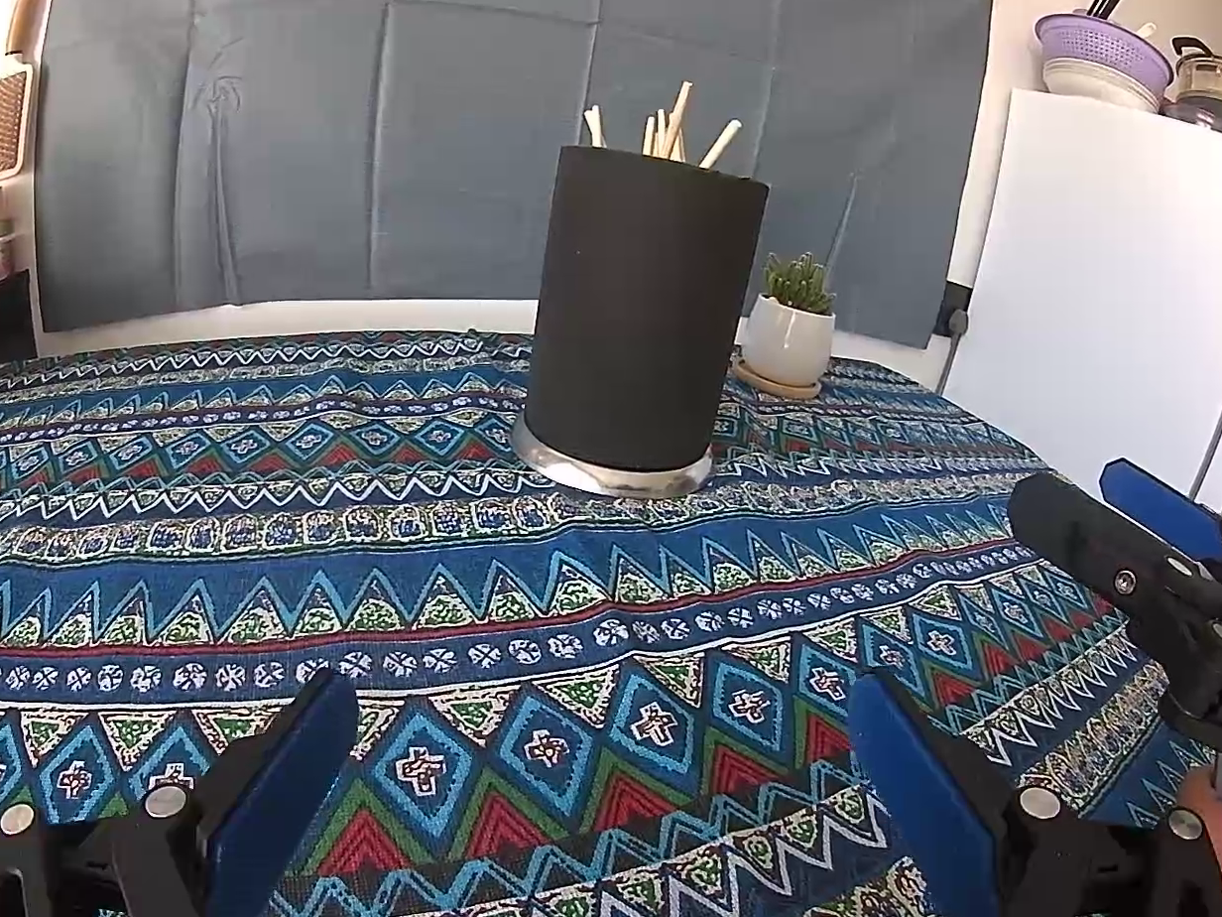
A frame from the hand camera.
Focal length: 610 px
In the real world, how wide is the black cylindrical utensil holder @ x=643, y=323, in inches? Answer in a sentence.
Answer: The span of the black cylindrical utensil holder @ x=643, y=323 from edge to edge is 3.9 in.
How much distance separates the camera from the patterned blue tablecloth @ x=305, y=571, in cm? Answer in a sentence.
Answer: The distance between the lens and the patterned blue tablecloth @ x=305, y=571 is 21.6 cm.
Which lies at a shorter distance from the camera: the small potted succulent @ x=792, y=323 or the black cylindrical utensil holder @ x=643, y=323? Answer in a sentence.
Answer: The small potted succulent @ x=792, y=323 and the black cylindrical utensil holder @ x=643, y=323 differ in depth, and the closer of them is the black cylindrical utensil holder.
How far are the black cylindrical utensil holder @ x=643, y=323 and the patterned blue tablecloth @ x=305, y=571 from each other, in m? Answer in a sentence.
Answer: distance from the black cylindrical utensil holder @ x=643, y=323 to the patterned blue tablecloth @ x=305, y=571 is roughly 0.179 m
